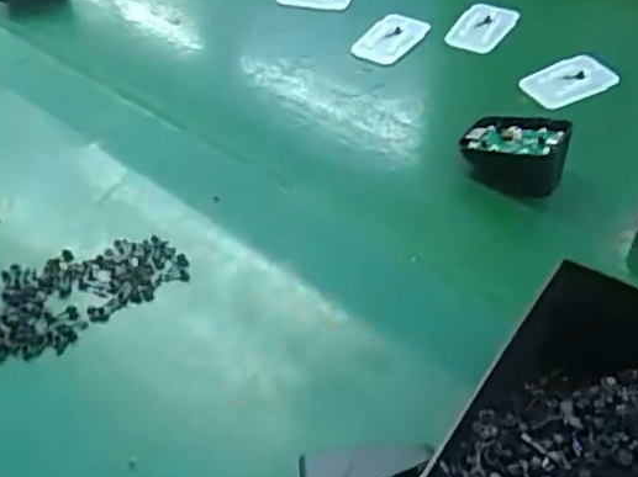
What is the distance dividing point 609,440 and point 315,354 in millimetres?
171

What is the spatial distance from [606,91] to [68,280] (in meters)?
0.40

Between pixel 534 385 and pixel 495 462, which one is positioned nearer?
pixel 495 462

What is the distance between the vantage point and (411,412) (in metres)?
0.37

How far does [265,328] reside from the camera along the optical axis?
0.43m

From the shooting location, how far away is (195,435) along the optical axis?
38.8cm

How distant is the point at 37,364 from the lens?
42.7 cm

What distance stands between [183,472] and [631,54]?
0.45 metres

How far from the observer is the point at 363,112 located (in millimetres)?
660

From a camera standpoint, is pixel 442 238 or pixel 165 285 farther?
pixel 442 238

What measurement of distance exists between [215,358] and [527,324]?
175 millimetres

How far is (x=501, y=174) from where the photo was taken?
49.1 centimetres

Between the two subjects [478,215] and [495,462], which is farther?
[478,215]

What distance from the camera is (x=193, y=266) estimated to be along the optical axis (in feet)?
1.51

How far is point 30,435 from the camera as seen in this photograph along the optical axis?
1.295 ft

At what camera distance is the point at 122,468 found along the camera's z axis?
1.241ft

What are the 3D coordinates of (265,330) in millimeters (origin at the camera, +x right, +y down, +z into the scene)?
(-30, 53, 426)

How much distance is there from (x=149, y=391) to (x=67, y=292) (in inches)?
3.60

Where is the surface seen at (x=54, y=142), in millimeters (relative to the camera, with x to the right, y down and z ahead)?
(-194, -71, 551)

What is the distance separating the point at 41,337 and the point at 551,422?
0.945 ft

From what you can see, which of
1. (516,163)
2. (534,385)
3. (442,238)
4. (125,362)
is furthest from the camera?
(442,238)

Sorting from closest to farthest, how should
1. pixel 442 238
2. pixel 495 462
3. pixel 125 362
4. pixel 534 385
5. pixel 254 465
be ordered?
pixel 495 462, pixel 534 385, pixel 254 465, pixel 125 362, pixel 442 238

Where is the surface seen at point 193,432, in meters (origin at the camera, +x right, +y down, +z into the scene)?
(-0.065, 0.101, 0.389)
